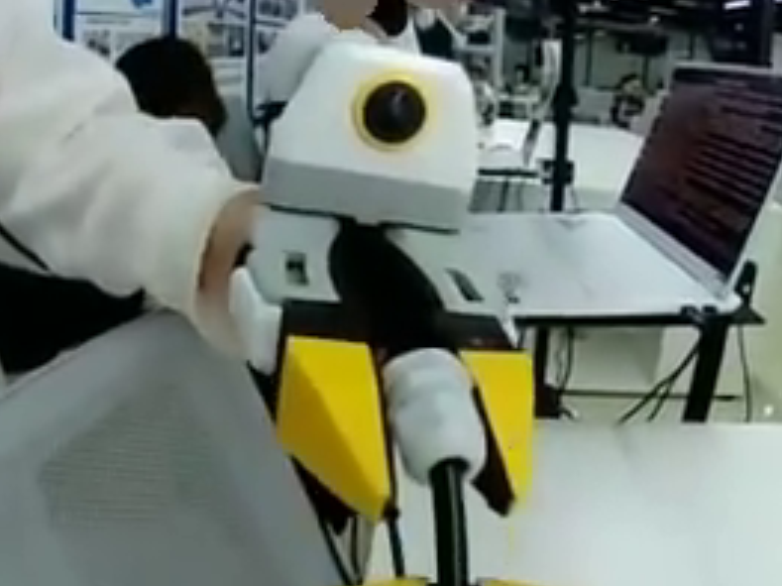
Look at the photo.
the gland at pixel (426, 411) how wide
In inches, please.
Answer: 0.8 in.
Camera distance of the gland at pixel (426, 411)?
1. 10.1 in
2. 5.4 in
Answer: 2
